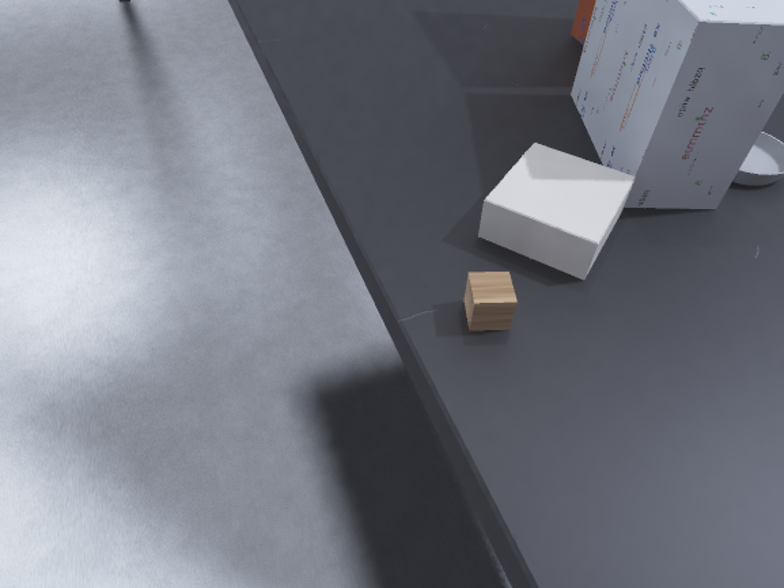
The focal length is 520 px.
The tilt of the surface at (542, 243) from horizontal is 90°.
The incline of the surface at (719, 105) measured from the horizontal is 90°.
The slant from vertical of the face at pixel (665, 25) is 0°.
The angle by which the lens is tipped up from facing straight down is 43°.
